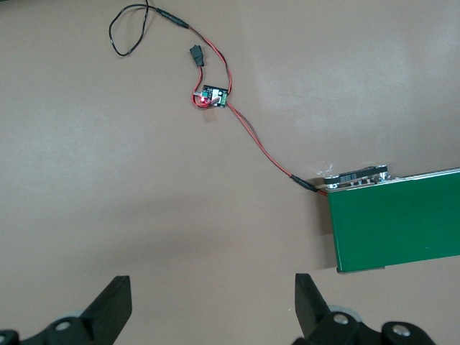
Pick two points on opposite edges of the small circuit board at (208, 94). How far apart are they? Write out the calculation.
True size ≈ 5.5 cm
Edge pixels: (198, 92), (226, 99)
Apparent size = sqrt((226 - 198)^2 + (99 - 92)^2) = 29 px
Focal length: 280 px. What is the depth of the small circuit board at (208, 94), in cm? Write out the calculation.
Distance from the camera = focal length * true size / apparent size = 280 * 5.5 / 29 = 53.1 cm
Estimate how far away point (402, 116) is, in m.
0.527
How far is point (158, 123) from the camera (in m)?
0.553
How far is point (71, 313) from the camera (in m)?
0.612
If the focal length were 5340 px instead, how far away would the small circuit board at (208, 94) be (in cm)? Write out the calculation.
Distance from the camera = focal length * true size / apparent size = 5340 * 5.5 / 29 = 1012.8 cm
